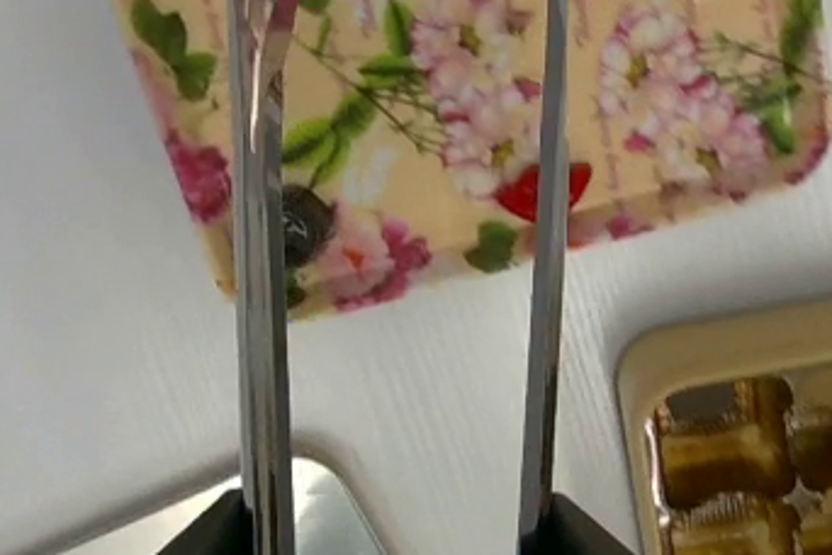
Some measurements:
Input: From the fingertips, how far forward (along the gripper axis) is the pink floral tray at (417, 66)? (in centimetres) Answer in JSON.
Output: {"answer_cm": 21}
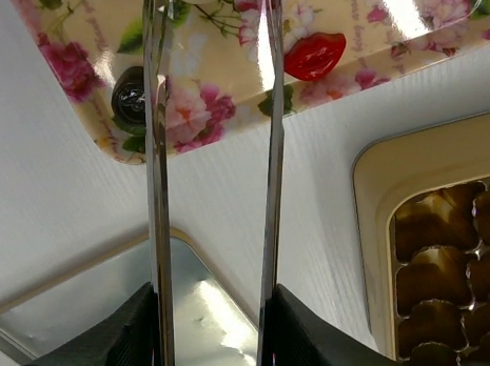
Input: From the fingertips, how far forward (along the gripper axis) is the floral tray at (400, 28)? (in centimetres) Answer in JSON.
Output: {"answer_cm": 12}
